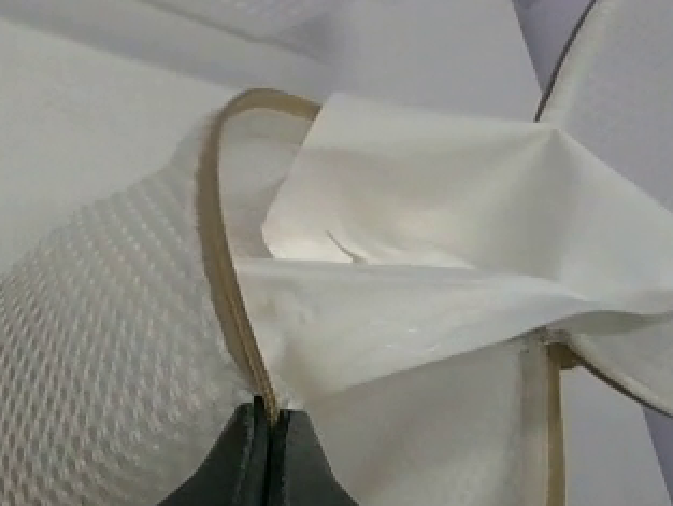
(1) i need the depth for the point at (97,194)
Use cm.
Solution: 43.5
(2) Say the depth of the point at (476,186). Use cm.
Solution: 21.7
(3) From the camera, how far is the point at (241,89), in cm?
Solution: 55.3
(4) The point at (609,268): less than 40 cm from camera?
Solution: yes
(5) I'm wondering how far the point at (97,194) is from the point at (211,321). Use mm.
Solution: 291
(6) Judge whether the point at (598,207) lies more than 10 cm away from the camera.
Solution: yes
